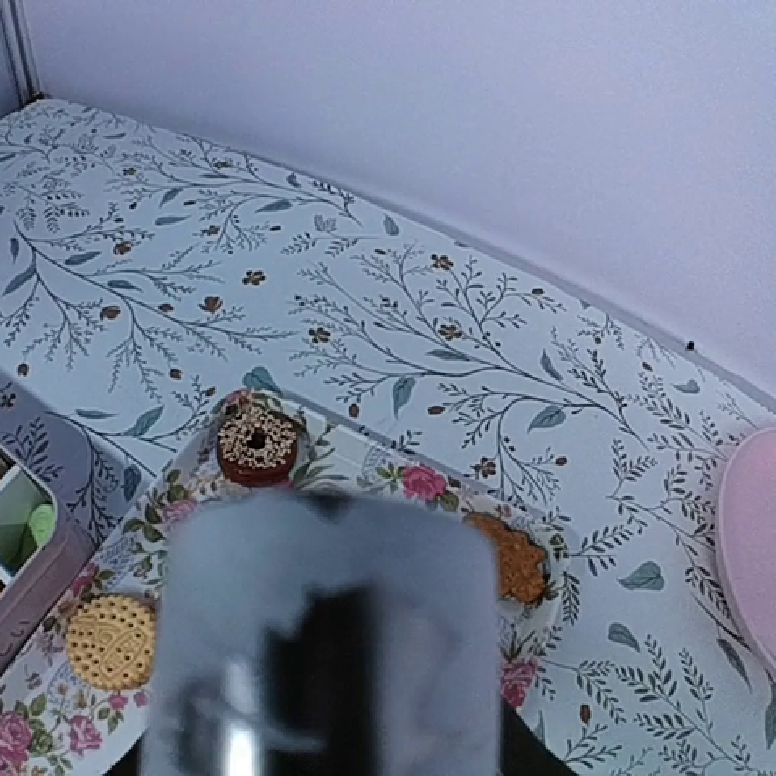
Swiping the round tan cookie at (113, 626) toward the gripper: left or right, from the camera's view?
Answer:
Right
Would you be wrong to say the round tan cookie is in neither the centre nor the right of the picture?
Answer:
No
